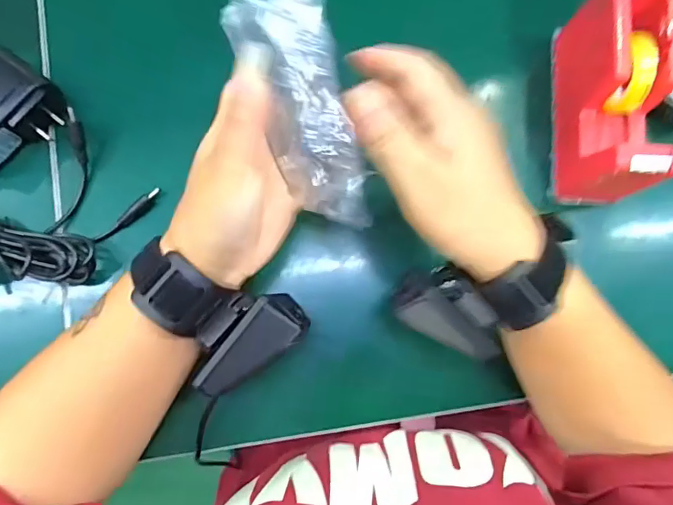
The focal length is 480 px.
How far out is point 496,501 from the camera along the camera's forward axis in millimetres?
236

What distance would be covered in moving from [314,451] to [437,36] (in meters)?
0.323

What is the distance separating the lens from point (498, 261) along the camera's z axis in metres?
0.223

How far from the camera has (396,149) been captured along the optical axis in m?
0.220

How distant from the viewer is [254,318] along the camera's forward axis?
0.261 meters

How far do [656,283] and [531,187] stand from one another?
56.1 centimetres

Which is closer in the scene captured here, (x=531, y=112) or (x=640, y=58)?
(x=640, y=58)

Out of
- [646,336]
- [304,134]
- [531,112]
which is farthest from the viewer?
[646,336]

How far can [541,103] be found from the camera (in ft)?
1.211

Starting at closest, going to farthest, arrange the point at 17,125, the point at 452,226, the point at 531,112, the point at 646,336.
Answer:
the point at 452,226 < the point at 17,125 < the point at 531,112 < the point at 646,336

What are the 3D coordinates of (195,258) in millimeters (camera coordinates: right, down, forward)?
(-71, 4, 251)

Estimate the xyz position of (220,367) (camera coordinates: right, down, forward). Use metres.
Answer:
(-0.064, 0.065, 0.271)

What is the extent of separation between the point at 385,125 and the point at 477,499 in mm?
197

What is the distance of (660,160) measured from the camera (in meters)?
0.276

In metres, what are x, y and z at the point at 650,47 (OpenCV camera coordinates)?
(0.193, -0.126, 0.282)

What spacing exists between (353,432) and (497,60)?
0.305m

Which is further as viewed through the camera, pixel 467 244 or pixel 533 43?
pixel 533 43

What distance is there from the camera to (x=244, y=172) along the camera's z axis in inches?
8.86

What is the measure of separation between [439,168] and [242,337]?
0.455 ft

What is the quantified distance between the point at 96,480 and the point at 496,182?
26.6 cm

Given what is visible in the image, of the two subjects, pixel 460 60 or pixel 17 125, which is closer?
pixel 17 125

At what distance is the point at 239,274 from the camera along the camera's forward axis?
27.2 centimetres

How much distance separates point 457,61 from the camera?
15.10 inches
